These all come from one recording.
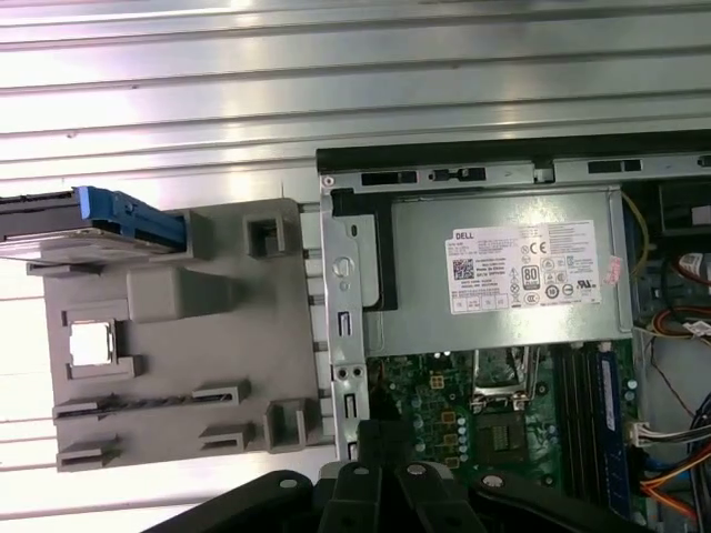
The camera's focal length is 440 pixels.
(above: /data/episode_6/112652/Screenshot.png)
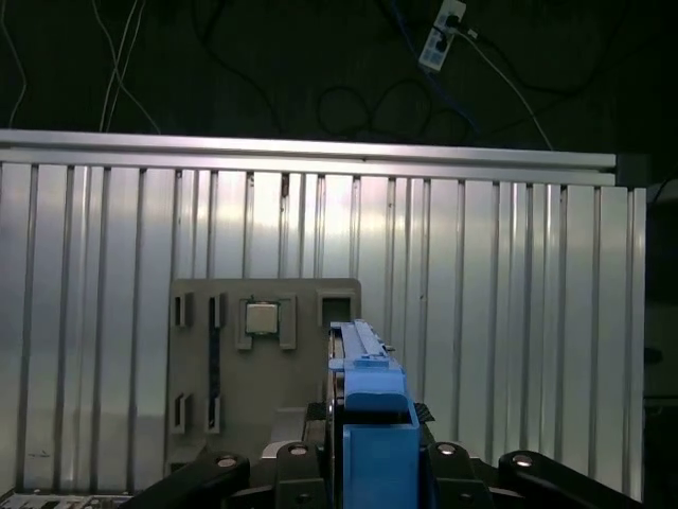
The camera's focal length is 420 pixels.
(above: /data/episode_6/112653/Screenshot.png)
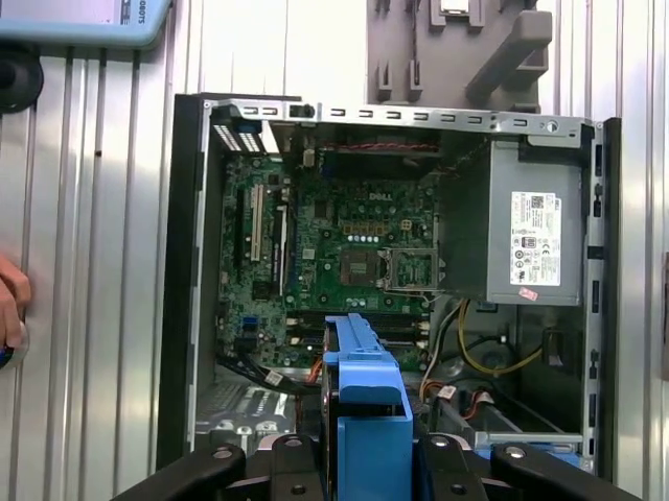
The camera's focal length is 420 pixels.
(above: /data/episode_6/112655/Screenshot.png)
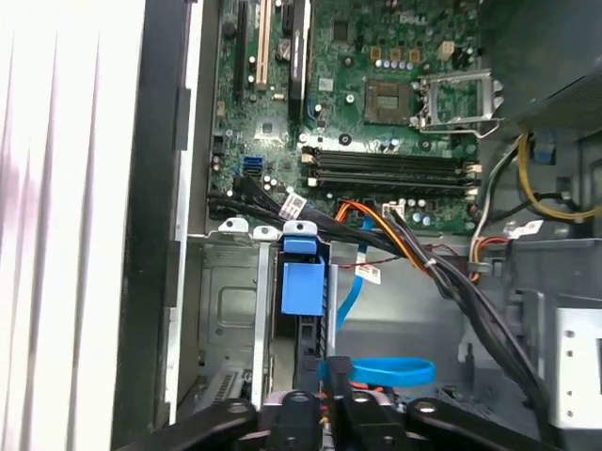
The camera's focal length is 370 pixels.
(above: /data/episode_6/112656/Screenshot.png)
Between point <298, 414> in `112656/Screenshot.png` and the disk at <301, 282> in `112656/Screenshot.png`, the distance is 3.5in.
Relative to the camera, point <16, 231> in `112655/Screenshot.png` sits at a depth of 19.3in.
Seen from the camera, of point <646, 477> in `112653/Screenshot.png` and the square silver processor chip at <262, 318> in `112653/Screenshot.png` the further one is point <646, 477> in `112653/Screenshot.png`.
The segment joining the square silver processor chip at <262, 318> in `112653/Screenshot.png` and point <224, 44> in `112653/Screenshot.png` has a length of 46.8in.
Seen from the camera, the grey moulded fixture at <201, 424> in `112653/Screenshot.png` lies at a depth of 17.9in.
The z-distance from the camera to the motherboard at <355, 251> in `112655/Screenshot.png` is 18.9in.
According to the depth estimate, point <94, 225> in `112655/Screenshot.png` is 19.4in from the camera.
